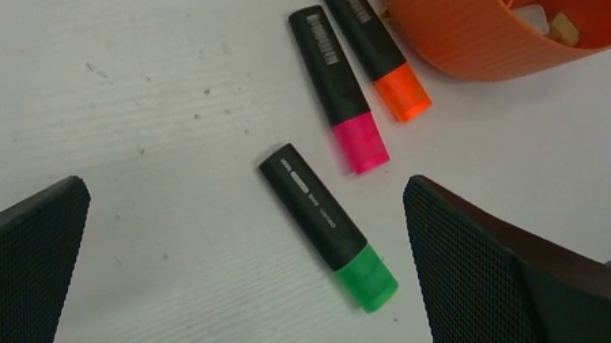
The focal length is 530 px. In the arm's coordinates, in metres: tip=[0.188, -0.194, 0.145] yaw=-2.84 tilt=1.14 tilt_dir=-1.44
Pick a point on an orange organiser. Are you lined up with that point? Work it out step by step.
Orange organiser: pixel (464, 29)
Going straight down, the gripper lands at: (156, 242)
Error right in the picture ~ 0.150 m
Error up in the picture ~ 0.113 m
Picture right, in the arm's axes = (cos(yaw), sin(yaw)) = (cos(-2.84), sin(-2.84)) = (-0.955, -0.297)
Picture up, in the arm's axes = (-sin(yaw), cos(yaw)) = (0.297, -0.955)
Move = error right * picture right + error up * picture up = 0.150 * (-0.955, -0.297) + 0.113 * (0.297, -0.955) = (-0.110, -0.152) m
Target = tip + move = (0.188, -0.194) + (-0.110, -0.152) = (0.078, -0.346) m
Length of the move = sqrt((-0.110)**2 + (-0.152)**2) = 0.188 m
Lined up (within 0.02 m)? 0.188 >= 0.02, so no
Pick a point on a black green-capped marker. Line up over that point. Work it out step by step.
Black green-capped marker: pixel (331, 230)
Going straight down, the gripper lands at: (156, 242)
Error right in the picture ~ 0.093 m
Error up in the picture ~ 0.008 m
Picture right, in the arm's axes = (cos(yaw), sin(yaw)) = (cos(-2.84), sin(-2.84)) = (-0.955, -0.297)
Picture up, in the arm's axes = (-sin(yaw), cos(yaw)) = (0.297, -0.955)
Move = error right * picture right + error up * picture up = 0.093 * (-0.955, -0.297) + 0.008 * (0.297, -0.955) = (-0.086, -0.035) m
Target = tip + move = (0.188, -0.194) + (-0.086, -0.035) = (0.102, -0.229) m
Length of the move = sqrt((-0.086)**2 + (-0.035)**2) = 0.093 m
Lined up before the move (within 0.02 m)? 0.093 >= 0.02, so no
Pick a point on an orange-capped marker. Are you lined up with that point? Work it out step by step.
Orange-capped marker: pixel (383, 60)
Going straight down, the gripper lands at: (156, 242)
Error right in the picture ~ 0.130 m
Error up in the picture ~ 0.112 m
Picture right, in the arm's axes = (cos(yaw), sin(yaw)) = (cos(-2.84), sin(-2.84)) = (-0.955, -0.297)
Picture up, in the arm's axes = (-sin(yaw), cos(yaw)) = (0.297, -0.955)
Move = error right * picture right + error up * picture up = 0.130 * (-0.955, -0.297) + 0.112 * (0.297, -0.955) = (-0.091, -0.146) m
Target = tip + move = (0.188, -0.194) + (-0.091, -0.146) = (0.097, -0.340) m
Length of the move = sqrt((-0.091)**2 + (-0.146)**2) = 0.172 m
Lined up (within 0.02 m)? 0.172 >= 0.02, so no
